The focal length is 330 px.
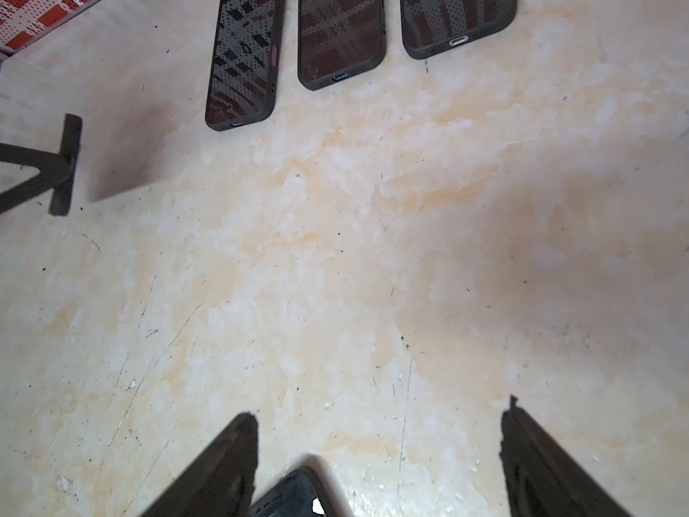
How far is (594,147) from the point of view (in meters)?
0.160

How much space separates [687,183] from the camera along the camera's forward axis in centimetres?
13.9

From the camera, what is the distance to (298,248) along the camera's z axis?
0.809 feet

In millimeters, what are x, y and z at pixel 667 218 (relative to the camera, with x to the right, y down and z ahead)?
(154, -18, 141)

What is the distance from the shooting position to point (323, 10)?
262mm

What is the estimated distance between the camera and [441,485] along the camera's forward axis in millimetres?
174

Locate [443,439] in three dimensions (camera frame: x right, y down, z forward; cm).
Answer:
(5.5, 9.2, 17.7)

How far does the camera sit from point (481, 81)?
0.646ft

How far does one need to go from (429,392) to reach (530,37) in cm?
20.7

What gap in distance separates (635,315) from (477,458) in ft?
0.335

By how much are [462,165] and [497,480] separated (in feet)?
0.533

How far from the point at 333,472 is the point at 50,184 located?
0.874 feet

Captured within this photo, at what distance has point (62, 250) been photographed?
0.417m

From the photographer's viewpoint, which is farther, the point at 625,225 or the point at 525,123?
the point at 525,123

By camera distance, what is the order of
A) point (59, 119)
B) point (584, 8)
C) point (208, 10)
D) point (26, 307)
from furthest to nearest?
point (59, 119) → point (26, 307) → point (208, 10) → point (584, 8)

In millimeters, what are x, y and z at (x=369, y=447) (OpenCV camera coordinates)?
(16, 105, 198)

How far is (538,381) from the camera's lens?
158 millimetres

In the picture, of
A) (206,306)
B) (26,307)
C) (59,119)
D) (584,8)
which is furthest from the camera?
(59,119)

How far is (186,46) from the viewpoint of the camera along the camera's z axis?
1.199 ft

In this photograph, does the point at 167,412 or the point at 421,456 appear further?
the point at 167,412

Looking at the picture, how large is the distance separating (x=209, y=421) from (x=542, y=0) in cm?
35.2

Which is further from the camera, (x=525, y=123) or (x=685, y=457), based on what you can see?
(x=525, y=123)
